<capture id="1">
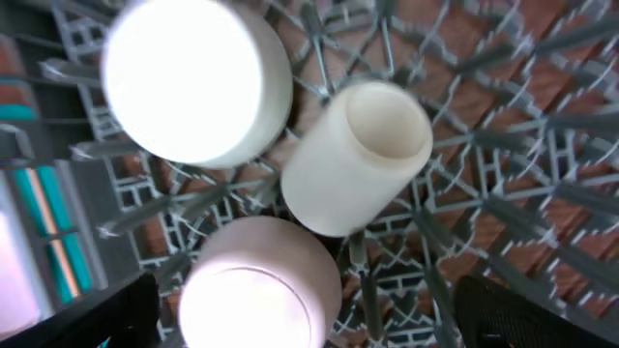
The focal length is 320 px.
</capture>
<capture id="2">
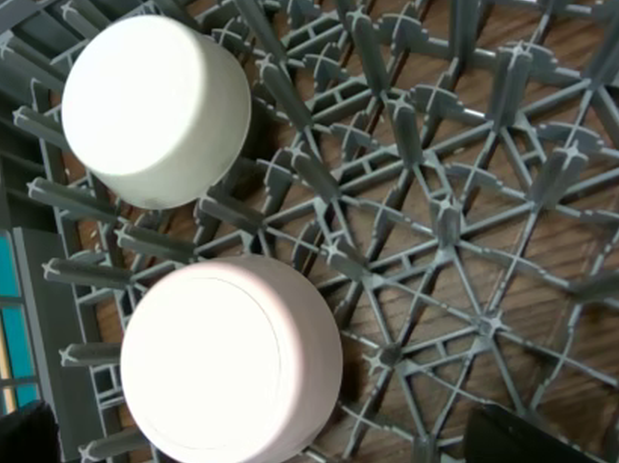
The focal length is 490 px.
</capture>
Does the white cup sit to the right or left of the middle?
Left.
